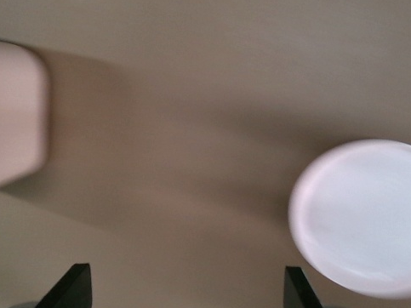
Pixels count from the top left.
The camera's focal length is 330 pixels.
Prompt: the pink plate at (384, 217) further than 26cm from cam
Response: Yep.

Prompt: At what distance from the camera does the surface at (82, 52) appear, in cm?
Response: 46.6cm.

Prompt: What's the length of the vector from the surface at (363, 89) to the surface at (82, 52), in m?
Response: 0.371m.

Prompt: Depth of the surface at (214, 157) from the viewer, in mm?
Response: 434mm.

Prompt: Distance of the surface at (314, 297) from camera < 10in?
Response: Yep.

